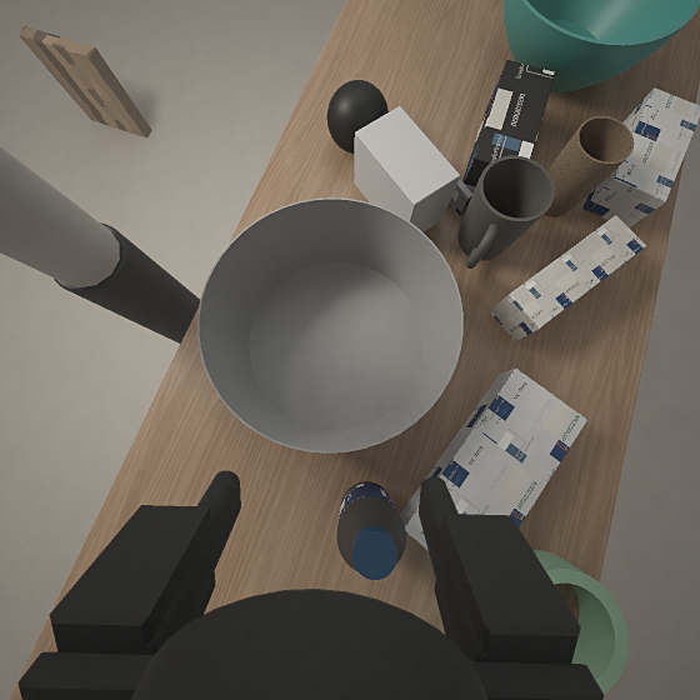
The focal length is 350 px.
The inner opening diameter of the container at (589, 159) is 5 centimeters.
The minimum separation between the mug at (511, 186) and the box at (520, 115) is 1 centimeter.
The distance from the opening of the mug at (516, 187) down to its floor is 9 centimeters.
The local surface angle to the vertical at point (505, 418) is 90°.
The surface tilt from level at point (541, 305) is 0°.
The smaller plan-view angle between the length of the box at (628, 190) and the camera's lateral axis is 61°.
